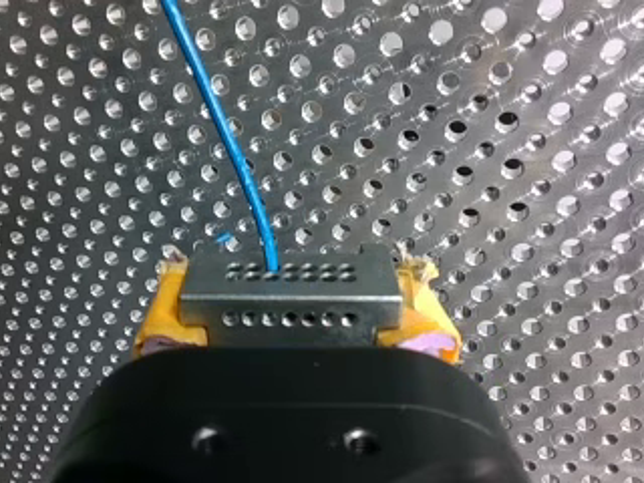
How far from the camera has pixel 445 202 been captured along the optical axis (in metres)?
0.277

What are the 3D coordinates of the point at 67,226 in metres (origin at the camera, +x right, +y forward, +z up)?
(-0.148, 0.346, 0.009)

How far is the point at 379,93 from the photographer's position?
26.2 centimetres

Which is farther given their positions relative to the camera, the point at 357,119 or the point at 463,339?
the point at 463,339

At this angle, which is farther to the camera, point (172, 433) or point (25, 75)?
point (25, 75)

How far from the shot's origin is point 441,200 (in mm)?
278

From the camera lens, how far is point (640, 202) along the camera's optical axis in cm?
25.3

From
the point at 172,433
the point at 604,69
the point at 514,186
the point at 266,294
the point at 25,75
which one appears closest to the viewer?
the point at 172,433

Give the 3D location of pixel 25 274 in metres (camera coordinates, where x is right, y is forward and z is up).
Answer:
(-0.184, 0.369, -0.021)

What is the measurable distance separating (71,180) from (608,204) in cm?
26.4

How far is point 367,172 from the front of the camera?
0.916 feet

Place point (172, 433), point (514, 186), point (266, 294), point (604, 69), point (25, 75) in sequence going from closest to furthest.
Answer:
point (172, 433), point (266, 294), point (604, 69), point (514, 186), point (25, 75)

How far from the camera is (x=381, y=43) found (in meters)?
0.252

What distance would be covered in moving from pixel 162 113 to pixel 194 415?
0.789ft

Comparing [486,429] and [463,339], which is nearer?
[486,429]

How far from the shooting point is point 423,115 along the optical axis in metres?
0.262

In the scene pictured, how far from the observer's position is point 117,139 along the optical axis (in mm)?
307

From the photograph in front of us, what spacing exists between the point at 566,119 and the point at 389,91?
71 mm

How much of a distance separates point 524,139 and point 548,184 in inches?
0.88

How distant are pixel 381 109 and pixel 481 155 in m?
0.047

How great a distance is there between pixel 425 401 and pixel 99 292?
0.317m

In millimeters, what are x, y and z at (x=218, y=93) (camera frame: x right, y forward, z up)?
(-48, 280, 68)

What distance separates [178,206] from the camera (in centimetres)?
31.5
